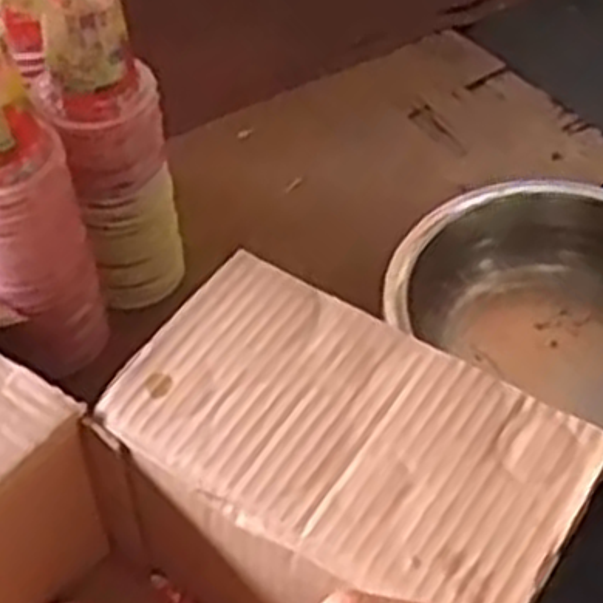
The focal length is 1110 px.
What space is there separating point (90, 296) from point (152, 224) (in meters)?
0.061

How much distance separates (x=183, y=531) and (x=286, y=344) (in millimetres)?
105

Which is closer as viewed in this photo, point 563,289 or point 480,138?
point 563,289

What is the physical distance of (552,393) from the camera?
0.703 m

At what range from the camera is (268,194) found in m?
0.849

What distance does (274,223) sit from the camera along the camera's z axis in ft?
2.753

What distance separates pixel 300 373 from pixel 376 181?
33.4 centimetres

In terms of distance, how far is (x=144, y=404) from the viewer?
0.561 m

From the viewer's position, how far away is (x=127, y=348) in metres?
0.767

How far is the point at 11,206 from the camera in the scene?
636 mm

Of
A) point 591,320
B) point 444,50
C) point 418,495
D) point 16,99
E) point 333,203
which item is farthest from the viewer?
point 444,50

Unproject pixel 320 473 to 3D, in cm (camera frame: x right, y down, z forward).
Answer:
(0.9, 8.0, 52.9)

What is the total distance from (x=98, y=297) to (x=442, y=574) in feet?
1.097

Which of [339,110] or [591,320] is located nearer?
[591,320]

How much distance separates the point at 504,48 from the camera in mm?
981

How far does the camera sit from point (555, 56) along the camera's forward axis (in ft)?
3.114

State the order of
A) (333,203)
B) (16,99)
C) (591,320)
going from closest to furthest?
(16,99), (591,320), (333,203)

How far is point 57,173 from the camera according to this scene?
0.654 m

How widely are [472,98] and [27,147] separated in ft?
1.403

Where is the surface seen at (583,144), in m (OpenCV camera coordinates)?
(0.229, -0.127, 0.883)

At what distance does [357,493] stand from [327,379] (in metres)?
0.063

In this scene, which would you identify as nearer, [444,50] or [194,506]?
[194,506]

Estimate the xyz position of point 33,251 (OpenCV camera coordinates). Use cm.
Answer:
(-15.7, -3.0, 66.4)
